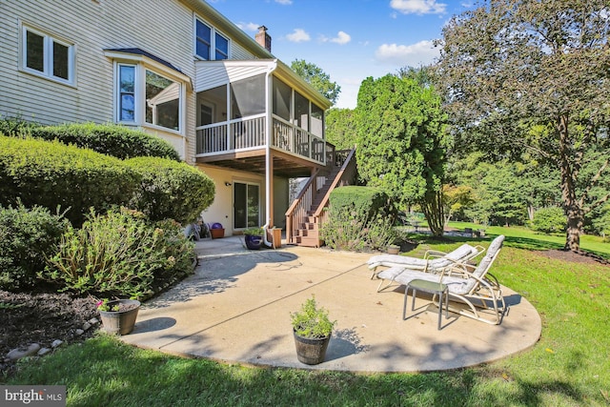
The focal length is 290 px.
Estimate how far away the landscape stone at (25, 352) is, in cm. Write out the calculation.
Endpoints: (6, 357), (40, 346)
Actual span ~ 31.3 cm
Apparent span = sqrt((40 - 6)**2 + (357 - 346)**2) = 36 px
Distance from the camera = focal length * actual span / apparent span = 290 * 31.3 / 36 = 252.1 cm
